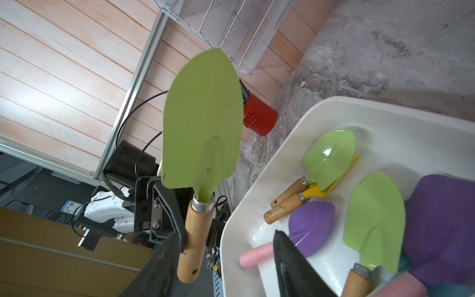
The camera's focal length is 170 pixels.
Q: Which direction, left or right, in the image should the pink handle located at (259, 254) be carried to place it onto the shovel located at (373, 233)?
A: Right.
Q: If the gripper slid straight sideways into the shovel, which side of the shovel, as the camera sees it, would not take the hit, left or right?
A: Right.
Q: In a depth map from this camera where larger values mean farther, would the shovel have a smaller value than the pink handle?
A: Yes.
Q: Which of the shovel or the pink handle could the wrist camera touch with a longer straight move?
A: The pink handle.
